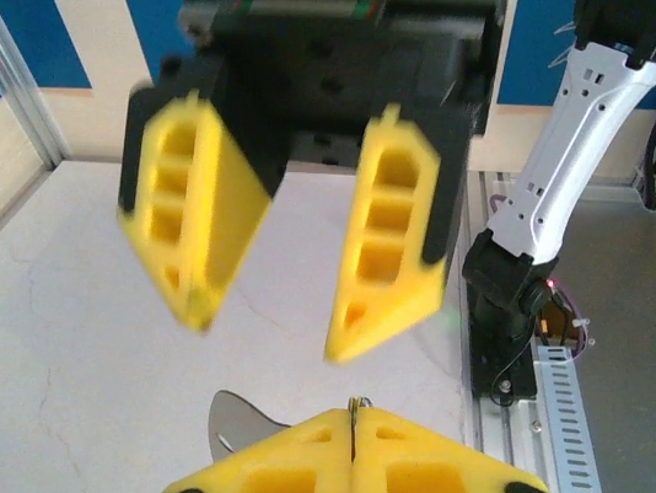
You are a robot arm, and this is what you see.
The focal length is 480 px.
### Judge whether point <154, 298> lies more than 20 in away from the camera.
yep

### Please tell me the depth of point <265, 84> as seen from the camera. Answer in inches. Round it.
6 in

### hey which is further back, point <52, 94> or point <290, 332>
point <52, 94>

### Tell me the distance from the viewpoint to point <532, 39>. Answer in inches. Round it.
25 in

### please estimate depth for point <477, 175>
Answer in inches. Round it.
31 in

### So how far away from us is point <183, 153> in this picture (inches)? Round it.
6 in

